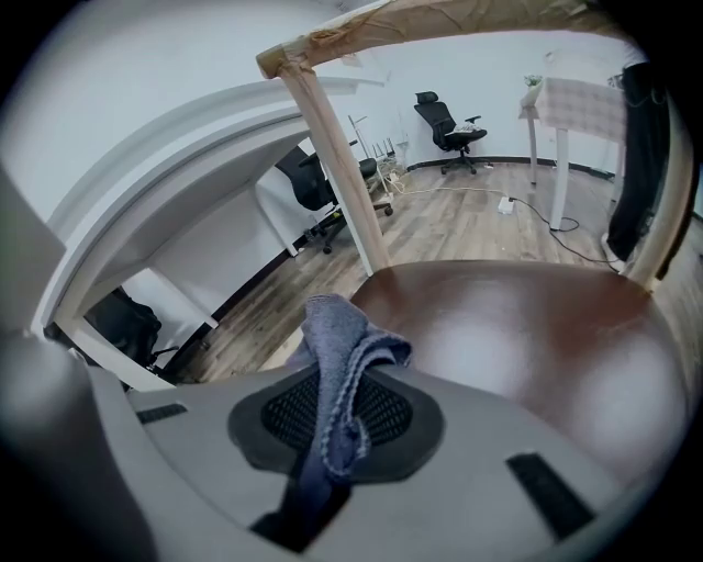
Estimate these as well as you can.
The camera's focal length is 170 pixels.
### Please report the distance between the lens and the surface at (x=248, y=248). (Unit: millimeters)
1226mm

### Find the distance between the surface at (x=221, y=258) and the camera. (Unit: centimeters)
109.8cm

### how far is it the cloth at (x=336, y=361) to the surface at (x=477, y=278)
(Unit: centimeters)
14.6cm

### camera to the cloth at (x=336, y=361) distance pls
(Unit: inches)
3.4in

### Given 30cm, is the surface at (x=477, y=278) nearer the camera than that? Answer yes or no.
Yes

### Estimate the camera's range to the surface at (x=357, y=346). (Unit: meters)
0.090m

